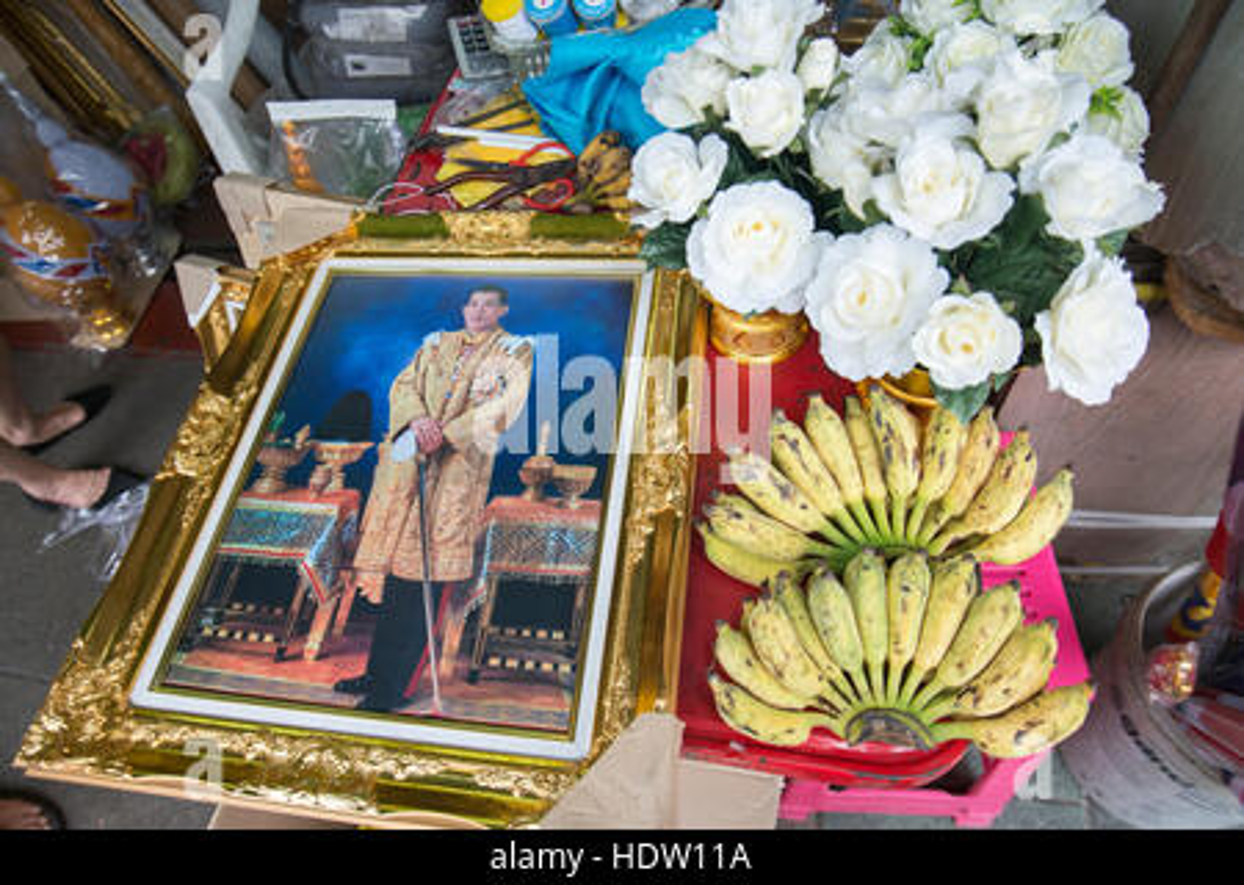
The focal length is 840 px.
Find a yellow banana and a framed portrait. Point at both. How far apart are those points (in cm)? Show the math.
Yellow banana: pixel (1024, 723), depth ≈ 62.1 cm
Framed portrait: pixel (407, 535), depth ≈ 73.9 cm
Offset in the image plane ≈ 50.2 cm
Depth offset = 73.9 - 62.1 = 11.8 cm
Distance = sqrt(offset in the image plane^2 + depth offset^2) = sqrt(50.2^2 + 11.8^2) = 51.6 cm
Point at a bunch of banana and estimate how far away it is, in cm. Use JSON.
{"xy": [894, 659], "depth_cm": 62.6}
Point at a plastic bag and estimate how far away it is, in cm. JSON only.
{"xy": [335, 145], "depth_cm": 110.0}
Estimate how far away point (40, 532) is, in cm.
144.0
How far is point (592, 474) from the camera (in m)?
0.751
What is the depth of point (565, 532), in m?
0.727
